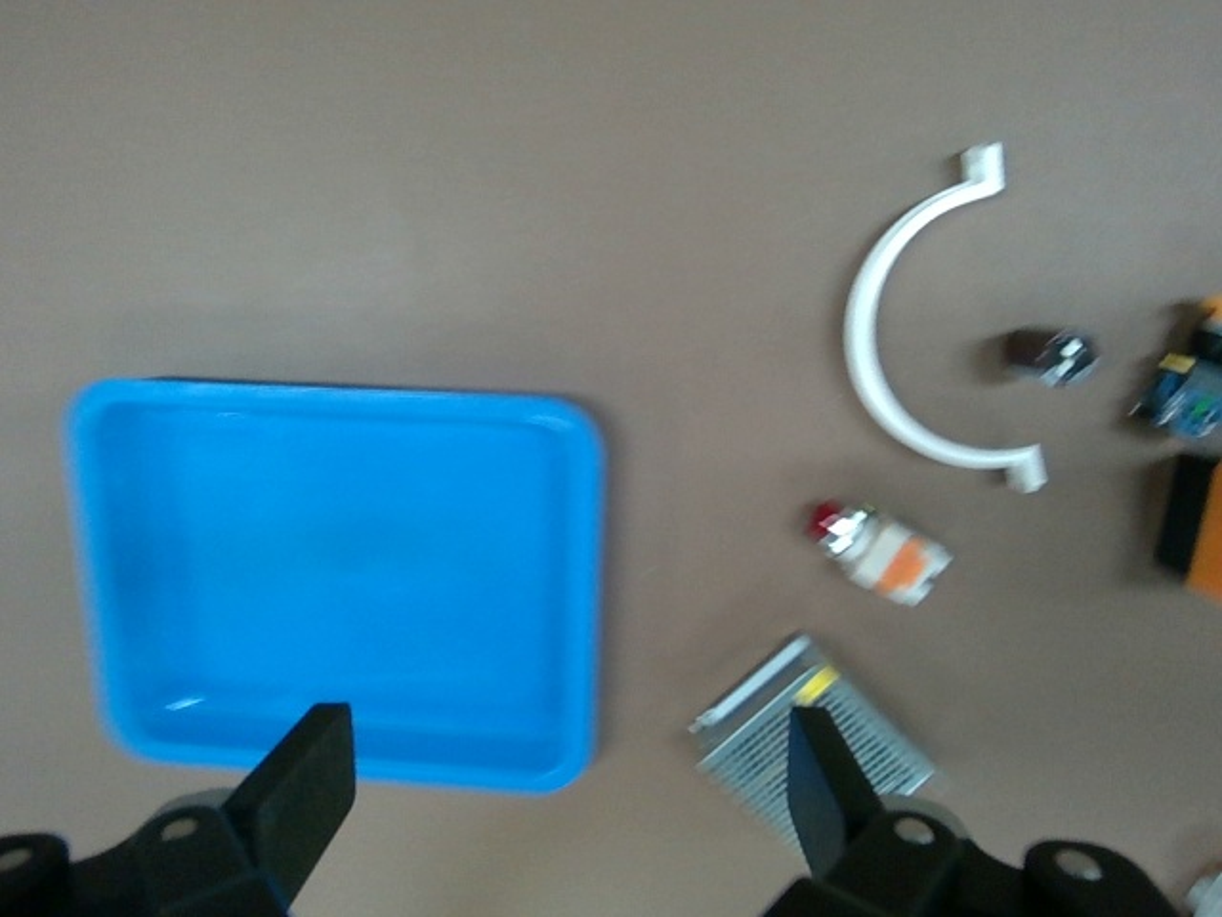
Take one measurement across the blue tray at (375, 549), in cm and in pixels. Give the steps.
True span ~ 33.7 cm
Edge pixels: (84, 573), (597, 596)
Span in the image = sqrt((597 - 84)**2 + (596 - 573)**2) = 514 px
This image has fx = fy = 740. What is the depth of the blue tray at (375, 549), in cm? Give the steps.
Distance = focal length * true span / span in the image = 740 * 33.7 / 514 = 48.5 cm
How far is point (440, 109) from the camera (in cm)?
43.0
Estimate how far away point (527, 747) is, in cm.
50.7
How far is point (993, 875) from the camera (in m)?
0.102
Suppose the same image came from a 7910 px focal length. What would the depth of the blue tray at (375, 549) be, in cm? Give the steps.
Distance = focal length * true span / span in the image = 7910 * 33.7 / 514 = 518.6 cm
